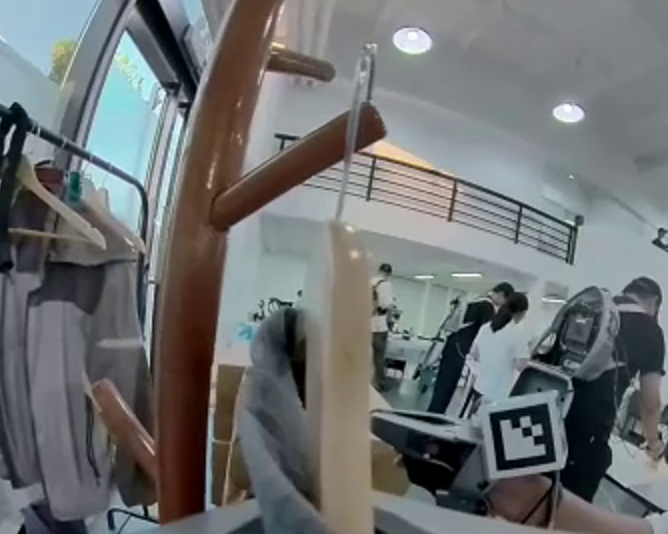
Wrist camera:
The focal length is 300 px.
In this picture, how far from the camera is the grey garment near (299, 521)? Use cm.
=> The camera is 5.7 cm from the grey garment near (299, 521).
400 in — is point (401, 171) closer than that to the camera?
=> yes
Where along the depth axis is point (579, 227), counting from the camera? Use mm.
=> Estimated at 4974 mm.
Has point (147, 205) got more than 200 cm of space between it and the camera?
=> no
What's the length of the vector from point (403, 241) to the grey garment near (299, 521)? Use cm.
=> Looks like 500.8 cm.
